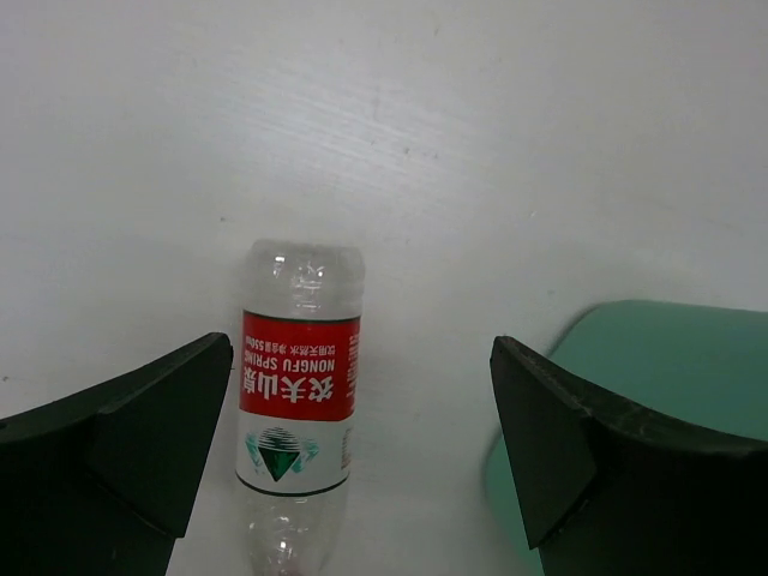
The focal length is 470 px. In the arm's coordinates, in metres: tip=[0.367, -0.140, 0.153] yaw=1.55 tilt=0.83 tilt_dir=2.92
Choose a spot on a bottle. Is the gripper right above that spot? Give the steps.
Bottle: pixel (303, 309)
Going straight down, the gripper lands at: (329, 313)
Error right in the picture: about -0.013 m
Error up in the picture: about 0.003 m
Picture right, in the arm's axes = (cos(yaw), sin(yaw)) = (cos(1.55), sin(1.55)) = (0.021, 1.000)
Picture up, in the arm's axes = (-sin(yaw), cos(yaw)) = (-1.000, 0.021)
Move = error right * picture right + error up * picture up = -0.013 * (0.021, 1.000) + 0.003 * (-1.000, 0.021) = (-0.003, -0.013) m
Target = tip + move = (0.367, -0.140) + (-0.003, -0.013) = (0.364, -0.153) m
Length of the move = sqrt((-0.003)^2 + (-0.013)^2) = 0.013 m
Lined up (within 0.02 m)? 0.013 < 0.02, so yes
